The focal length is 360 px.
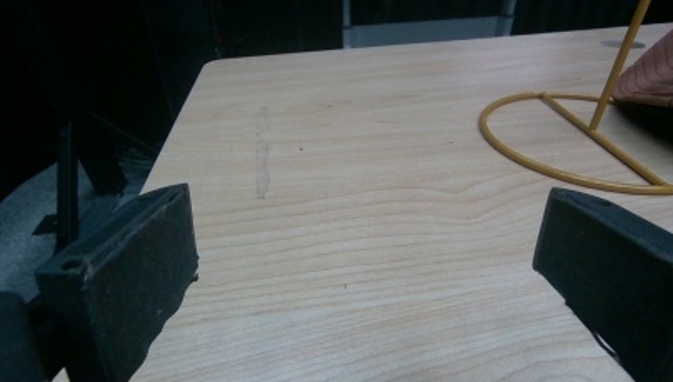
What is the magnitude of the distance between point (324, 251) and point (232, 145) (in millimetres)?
147

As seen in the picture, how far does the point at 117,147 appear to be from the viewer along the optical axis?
127.8 cm

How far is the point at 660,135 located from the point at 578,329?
22.5 cm

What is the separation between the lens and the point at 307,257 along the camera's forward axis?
0.19m

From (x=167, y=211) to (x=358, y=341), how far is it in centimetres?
10.2

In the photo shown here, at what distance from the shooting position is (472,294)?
165 mm

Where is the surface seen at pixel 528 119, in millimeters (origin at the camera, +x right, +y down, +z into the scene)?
(166, -62, 314)

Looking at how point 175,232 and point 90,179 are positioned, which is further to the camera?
point 90,179

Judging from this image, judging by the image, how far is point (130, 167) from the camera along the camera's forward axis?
4.279ft

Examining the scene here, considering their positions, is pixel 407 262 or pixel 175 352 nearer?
pixel 175 352

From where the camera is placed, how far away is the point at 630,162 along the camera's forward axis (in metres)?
0.24

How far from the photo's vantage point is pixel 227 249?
0.644 feet

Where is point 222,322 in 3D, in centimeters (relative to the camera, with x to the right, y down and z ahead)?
(-5.0, 5.8, 15.8)

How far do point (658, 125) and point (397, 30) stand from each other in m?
1.59

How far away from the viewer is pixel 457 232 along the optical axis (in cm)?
19.9

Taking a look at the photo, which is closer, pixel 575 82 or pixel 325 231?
pixel 325 231

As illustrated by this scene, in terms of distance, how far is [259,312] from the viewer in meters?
0.16

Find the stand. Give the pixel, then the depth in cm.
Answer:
(620,59), 25.0 cm
